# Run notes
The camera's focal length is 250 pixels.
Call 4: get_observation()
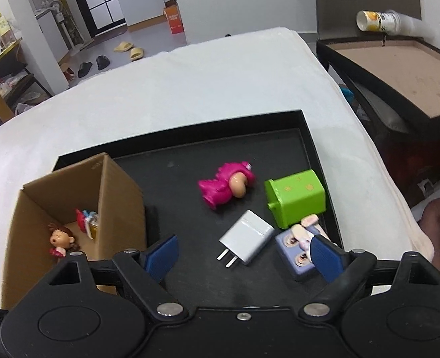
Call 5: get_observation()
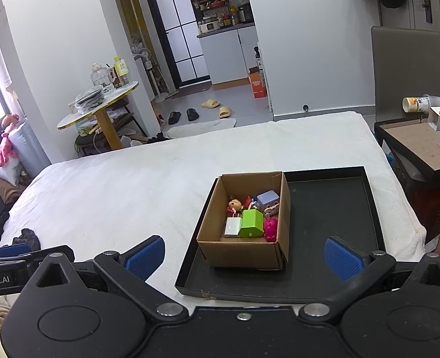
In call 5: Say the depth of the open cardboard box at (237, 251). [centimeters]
41.2 centimeters
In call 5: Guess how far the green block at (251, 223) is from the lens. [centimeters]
47.8 centimeters
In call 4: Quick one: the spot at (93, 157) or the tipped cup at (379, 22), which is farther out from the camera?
the tipped cup at (379, 22)
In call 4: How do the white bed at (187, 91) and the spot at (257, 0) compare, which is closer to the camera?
the white bed at (187, 91)
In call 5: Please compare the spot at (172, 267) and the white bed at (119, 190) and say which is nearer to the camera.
the spot at (172, 267)
